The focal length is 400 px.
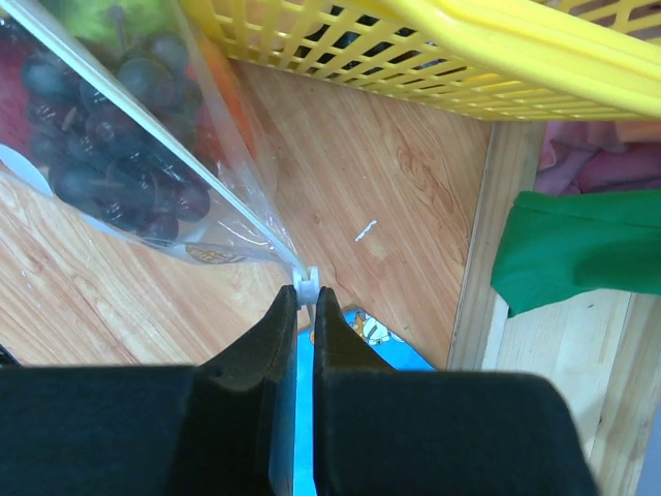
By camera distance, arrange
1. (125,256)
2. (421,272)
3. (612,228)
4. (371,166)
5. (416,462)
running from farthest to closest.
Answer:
(421,272)
(371,166)
(125,256)
(612,228)
(416,462)

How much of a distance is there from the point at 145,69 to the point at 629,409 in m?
0.572

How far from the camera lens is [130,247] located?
0.320 metres

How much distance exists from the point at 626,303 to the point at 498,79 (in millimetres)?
392

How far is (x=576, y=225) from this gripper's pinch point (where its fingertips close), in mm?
188

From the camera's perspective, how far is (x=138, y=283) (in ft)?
1.071

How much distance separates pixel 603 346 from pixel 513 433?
1.774ft

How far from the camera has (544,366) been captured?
446mm

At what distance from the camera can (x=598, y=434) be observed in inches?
18.97

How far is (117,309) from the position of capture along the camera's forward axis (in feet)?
1.068

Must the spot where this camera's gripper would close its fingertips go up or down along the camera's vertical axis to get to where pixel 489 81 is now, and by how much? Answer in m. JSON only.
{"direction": "up", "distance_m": 0.108}

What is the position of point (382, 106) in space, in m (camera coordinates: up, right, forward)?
(0.122, 0.049, 0.354)

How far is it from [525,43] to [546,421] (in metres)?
0.115

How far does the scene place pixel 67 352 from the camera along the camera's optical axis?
32.2cm

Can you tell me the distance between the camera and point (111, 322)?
32.6cm

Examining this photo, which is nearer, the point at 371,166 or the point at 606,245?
the point at 606,245

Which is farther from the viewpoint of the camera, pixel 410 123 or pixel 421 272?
pixel 421 272

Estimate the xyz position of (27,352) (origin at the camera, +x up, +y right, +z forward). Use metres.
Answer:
(-0.085, -0.238, 0.314)

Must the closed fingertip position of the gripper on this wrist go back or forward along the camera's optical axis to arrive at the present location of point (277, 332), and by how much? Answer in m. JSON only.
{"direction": "back", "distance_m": 0.049}

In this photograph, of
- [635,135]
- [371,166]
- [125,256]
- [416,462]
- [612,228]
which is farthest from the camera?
[371,166]

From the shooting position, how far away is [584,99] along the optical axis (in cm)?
12.6

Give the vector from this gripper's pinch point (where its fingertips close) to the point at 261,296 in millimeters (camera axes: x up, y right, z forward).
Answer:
(-25, -51, 206)

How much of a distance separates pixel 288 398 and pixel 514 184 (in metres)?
0.327

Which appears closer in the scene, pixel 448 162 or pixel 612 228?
pixel 612 228

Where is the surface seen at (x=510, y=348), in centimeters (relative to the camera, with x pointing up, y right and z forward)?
(-11.1, 19.7, 43.0)

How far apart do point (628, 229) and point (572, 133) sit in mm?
143

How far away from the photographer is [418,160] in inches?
14.58
